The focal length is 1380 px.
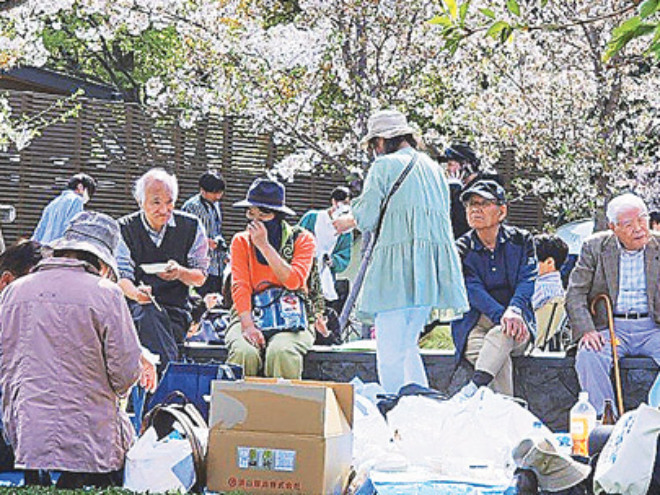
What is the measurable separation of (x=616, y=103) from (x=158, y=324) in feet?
25.7

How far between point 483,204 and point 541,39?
7.48 meters

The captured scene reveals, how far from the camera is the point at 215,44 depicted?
1532 centimetres

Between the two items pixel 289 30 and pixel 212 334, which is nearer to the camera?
pixel 212 334

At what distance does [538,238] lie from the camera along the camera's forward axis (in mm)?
9756

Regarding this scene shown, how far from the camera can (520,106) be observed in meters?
15.7

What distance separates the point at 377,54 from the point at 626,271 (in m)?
6.34

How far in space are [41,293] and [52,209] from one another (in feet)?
19.7

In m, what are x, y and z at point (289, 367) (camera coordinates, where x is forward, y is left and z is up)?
(8.40, 0.25, -0.73)

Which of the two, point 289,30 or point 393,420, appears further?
point 289,30

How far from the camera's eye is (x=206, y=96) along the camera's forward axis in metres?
15.8

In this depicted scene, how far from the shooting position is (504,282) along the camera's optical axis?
8611mm

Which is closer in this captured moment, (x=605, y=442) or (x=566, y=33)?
(x=605, y=442)

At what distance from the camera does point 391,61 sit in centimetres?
1448

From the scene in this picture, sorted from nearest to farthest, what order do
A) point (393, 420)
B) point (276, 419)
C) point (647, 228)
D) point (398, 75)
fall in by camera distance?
1. point (276, 419)
2. point (393, 420)
3. point (647, 228)
4. point (398, 75)

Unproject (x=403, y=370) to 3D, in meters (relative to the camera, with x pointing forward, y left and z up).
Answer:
(8.03, -0.43, -0.71)

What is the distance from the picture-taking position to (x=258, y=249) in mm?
8535

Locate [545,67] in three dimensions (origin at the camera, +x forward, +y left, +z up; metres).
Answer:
(15.37, -2.39, 2.00)

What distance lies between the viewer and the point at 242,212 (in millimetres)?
18631

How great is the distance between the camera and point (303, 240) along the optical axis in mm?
8686

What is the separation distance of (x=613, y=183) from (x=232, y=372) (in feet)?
28.4

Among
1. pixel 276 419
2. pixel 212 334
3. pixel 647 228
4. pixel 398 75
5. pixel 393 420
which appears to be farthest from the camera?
pixel 398 75

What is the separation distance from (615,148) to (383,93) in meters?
2.58
